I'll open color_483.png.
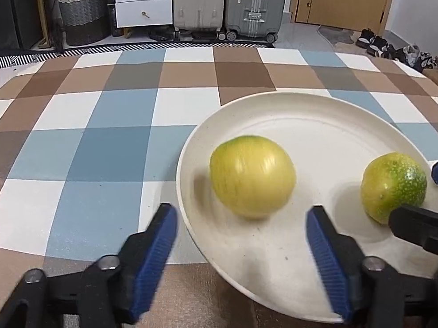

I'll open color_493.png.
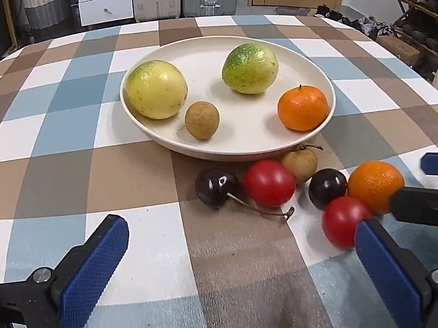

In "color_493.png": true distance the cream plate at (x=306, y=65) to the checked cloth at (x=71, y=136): 24.6 centimetres
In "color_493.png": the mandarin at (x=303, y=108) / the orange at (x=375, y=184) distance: 8.4 centimetres
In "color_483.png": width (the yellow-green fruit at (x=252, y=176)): 4.5 centimetres
